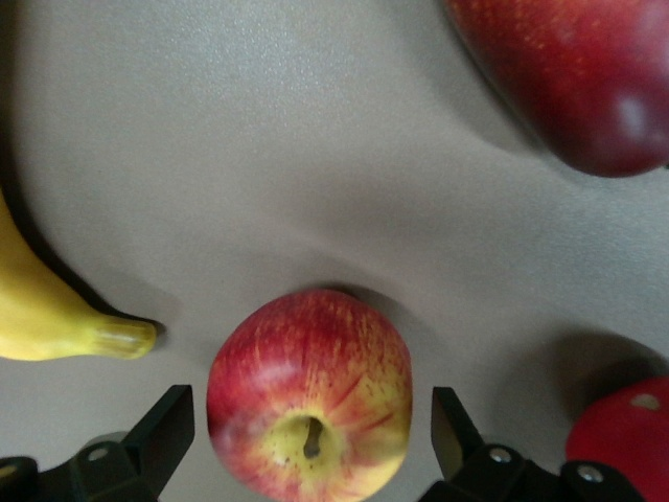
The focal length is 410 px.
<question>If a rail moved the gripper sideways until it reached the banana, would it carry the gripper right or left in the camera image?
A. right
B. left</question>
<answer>B.</answer>
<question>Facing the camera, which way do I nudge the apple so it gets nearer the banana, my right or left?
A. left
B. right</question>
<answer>B.</answer>
